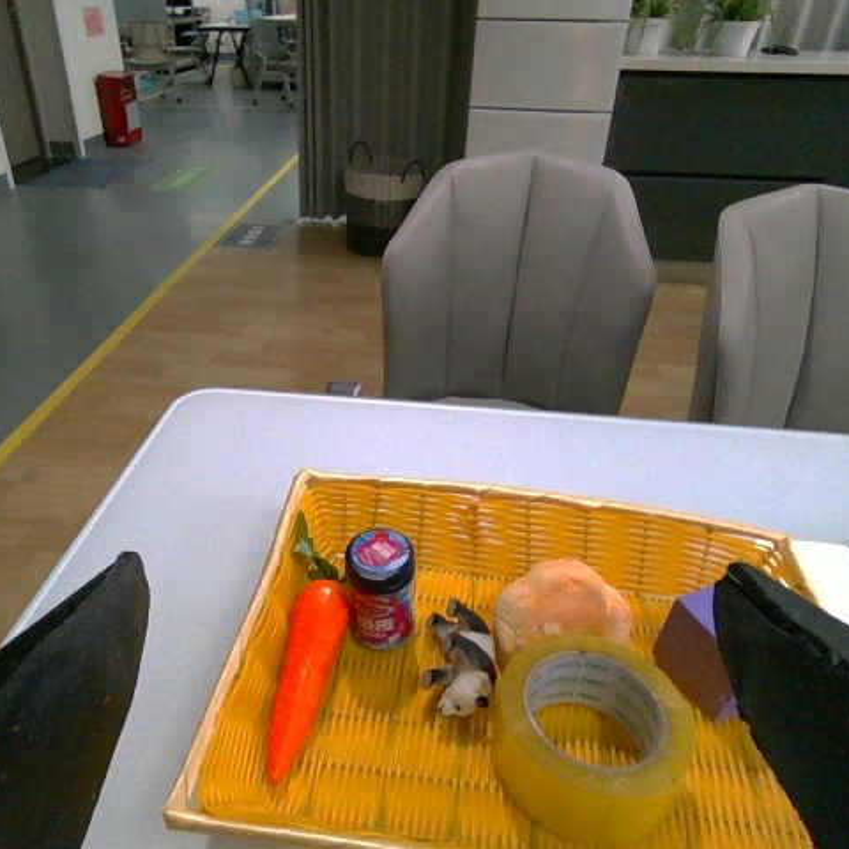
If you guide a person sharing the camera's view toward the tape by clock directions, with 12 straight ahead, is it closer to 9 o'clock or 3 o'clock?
3 o'clock
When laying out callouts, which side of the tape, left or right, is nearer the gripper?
left
